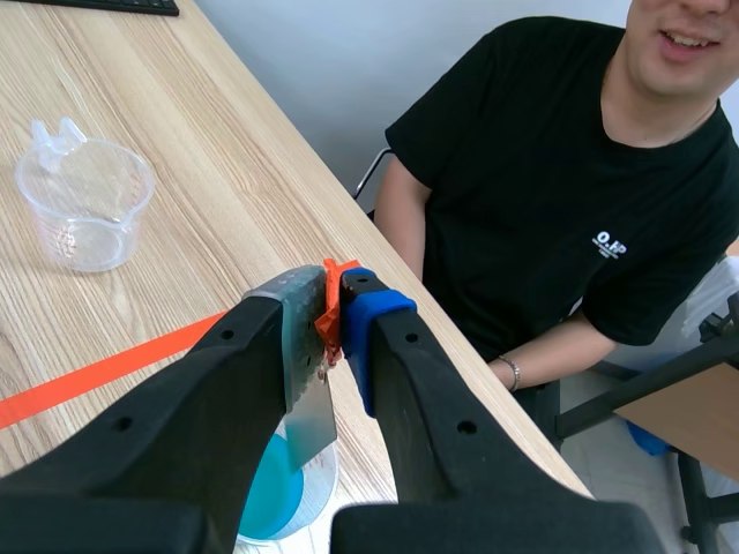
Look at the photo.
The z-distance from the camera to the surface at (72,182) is 15.4 in.
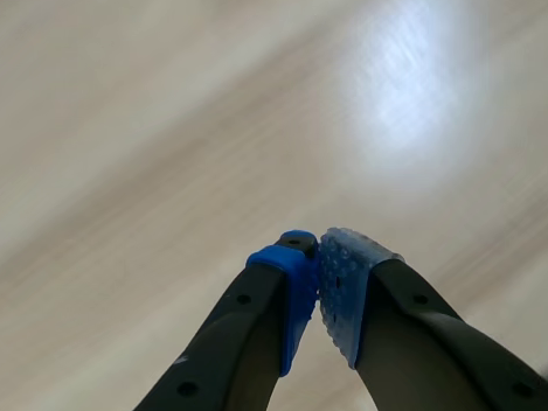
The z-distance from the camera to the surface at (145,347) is 8.5 in.
